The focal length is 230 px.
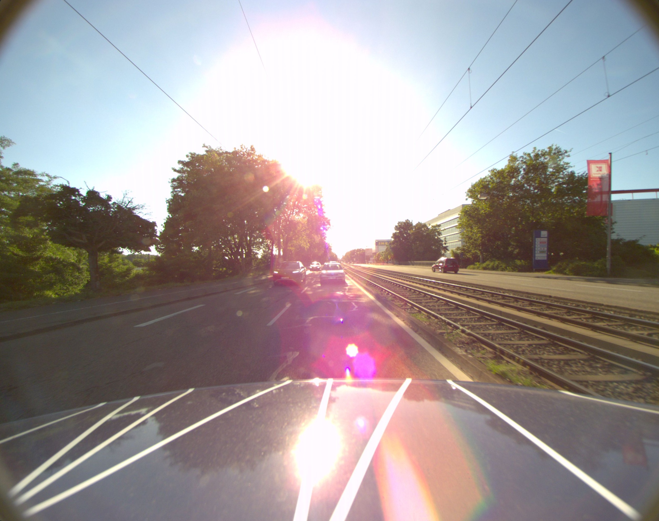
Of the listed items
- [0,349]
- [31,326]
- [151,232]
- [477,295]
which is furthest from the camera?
[151,232]

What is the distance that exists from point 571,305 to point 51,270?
34719 mm

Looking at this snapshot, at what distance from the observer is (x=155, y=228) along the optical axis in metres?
12.9

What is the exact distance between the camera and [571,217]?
25870mm

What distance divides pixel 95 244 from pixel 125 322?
18.8ft

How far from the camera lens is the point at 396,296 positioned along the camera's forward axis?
11600mm

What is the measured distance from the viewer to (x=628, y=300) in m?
9.66

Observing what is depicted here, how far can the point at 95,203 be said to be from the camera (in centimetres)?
1080

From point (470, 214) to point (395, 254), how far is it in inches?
1986

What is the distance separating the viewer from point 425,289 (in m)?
14.3

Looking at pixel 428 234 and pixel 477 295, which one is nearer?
pixel 477 295

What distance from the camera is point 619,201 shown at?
259 ft

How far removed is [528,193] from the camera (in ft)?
81.4

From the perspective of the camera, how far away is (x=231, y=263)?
3370 centimetres

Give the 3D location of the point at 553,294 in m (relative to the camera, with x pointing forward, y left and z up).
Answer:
(11.14, -10.74, -1.52)

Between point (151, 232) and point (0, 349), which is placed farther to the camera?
point (151, 232)

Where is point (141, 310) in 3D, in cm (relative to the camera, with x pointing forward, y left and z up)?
(810, 662, -166)

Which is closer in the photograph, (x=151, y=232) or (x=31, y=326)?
(x=31, y=326)

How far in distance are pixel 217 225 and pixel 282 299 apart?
12.3 m

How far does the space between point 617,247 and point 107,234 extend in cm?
4174

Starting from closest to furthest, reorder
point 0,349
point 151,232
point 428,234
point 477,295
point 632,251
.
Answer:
point 0,349 < point 477,295 < point 151,232 < point 632,251 < point 428,234

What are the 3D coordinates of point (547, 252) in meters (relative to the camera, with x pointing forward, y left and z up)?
(25.77, -24.09, 1.14)

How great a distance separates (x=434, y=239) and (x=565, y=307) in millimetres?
63623
